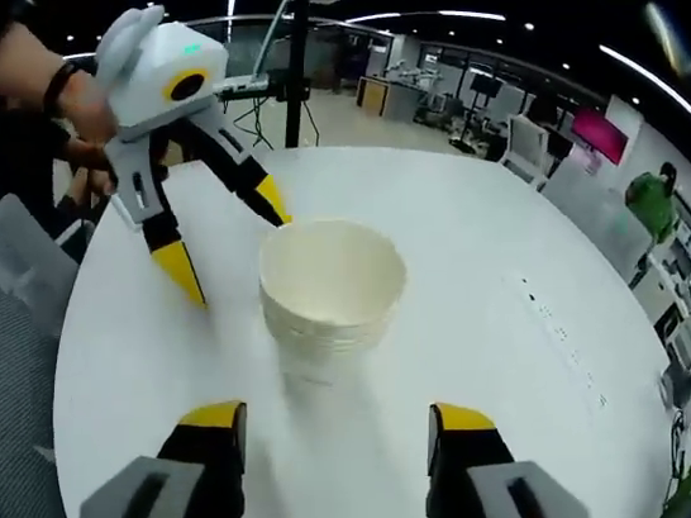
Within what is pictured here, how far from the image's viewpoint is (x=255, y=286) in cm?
25.7

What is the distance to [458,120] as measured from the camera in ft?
13.267

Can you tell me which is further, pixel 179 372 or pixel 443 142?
pixel 443 142

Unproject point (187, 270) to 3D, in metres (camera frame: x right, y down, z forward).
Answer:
(-0.108, 0.006, 0.161)

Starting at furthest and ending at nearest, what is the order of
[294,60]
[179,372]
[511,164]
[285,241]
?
[511,164] → [294,60] → [179,372] → [285,241]

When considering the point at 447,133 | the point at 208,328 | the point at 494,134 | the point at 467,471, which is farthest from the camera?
the point at 447,133

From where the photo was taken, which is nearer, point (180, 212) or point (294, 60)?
point (180, 212)

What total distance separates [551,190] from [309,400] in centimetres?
99.7

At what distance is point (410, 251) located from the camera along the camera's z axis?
342mm

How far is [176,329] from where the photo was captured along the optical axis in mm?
202

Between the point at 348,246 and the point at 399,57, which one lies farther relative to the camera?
the point at 399,57

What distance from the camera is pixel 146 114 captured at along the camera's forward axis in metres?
0.113

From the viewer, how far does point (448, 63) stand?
378.5 centimetres

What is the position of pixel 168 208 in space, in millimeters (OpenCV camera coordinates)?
(-123, -38, 155)

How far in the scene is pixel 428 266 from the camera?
12.81 inches

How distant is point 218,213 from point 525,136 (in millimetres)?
1974

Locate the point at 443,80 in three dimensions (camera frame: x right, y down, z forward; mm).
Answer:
(1864, -3397, 3956)

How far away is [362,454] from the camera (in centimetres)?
15.8

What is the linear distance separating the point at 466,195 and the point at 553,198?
511 mm

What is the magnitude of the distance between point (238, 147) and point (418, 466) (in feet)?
0.960

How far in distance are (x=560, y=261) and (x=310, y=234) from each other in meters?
0.544

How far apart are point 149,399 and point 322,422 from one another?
14.4 cm

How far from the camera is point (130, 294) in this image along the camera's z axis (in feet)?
0.710
